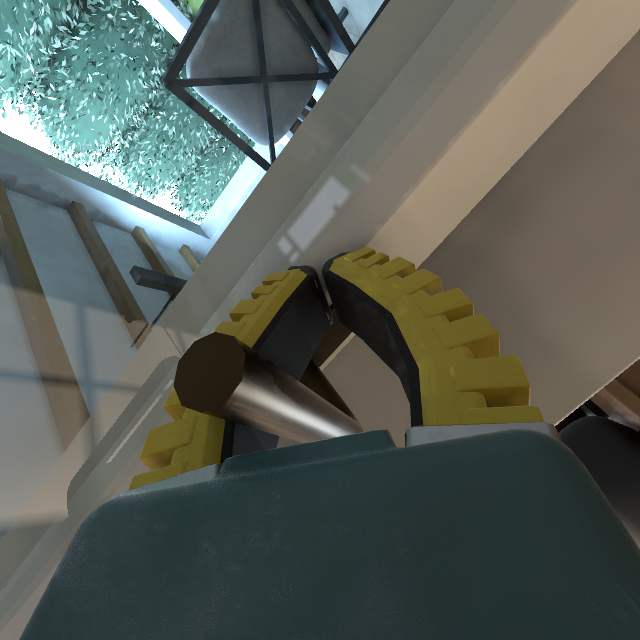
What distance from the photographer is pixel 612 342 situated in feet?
0.63

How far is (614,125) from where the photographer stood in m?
0.20

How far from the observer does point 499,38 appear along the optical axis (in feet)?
0.44

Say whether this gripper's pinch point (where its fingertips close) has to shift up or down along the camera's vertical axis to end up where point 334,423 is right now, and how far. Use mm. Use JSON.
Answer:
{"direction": "down", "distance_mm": 46}

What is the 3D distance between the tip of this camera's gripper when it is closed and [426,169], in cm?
6.5

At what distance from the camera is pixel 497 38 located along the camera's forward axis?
0.443 ft

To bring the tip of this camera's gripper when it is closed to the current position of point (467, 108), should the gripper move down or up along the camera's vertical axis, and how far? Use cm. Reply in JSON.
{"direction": "up", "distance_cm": 7.3}

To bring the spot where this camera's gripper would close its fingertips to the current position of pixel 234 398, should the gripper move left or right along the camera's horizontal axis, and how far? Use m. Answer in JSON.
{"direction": "left", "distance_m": 0.019}

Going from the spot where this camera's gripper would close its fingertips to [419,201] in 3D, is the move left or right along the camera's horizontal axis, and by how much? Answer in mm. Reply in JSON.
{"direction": "right", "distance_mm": 41}

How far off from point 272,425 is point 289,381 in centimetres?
1.1

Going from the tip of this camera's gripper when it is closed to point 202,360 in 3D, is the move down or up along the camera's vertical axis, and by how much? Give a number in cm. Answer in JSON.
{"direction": "down", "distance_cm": 1.9}

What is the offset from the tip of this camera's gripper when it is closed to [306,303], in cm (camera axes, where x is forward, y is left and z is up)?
(-1.4, 0.8, -0.5)

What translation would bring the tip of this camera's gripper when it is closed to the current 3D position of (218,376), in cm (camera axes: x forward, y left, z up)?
(-7.6, 2.2, -2.2)

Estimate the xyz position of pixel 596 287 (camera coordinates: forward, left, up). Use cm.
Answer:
(19.9, -16.2, 1.9)

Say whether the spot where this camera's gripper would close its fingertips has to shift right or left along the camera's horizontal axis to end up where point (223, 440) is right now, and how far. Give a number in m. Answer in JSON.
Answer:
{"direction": "left", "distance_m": 0.025}

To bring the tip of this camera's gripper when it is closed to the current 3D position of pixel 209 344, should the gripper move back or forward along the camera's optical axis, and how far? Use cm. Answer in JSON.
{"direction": "back", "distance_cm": 7.2}

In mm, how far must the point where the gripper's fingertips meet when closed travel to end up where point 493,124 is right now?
100

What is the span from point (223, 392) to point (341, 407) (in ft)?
0.36

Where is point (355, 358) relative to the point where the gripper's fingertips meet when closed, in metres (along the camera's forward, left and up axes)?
(0.126, -0.025, -0.041)
